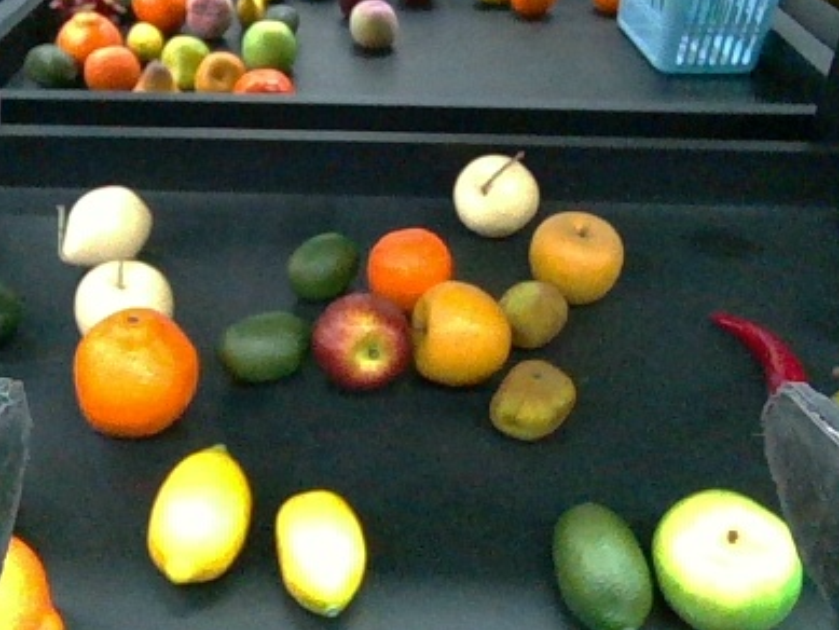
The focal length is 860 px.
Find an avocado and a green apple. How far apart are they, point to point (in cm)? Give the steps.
Avocado: at (600, 566), depth ≈ 51.3 cm
Green apple: at (725, 562), depth ≈ 49.8 cm
Gap across the image ≈ 6.9 cm
Depth gap = 51.3 − 49.8 = 1.5 cm
Total distance = √(gap across the image² + depth gap²) = √(6.9² + 1.5²) = 7.1 cm
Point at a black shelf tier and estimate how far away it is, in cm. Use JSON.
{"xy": [471, 525], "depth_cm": 59.0}
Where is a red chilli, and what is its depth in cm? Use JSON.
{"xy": [762, 348], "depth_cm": 72.2}
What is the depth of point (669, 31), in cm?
135.4
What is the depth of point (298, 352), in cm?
70.9
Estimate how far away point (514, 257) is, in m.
0.88
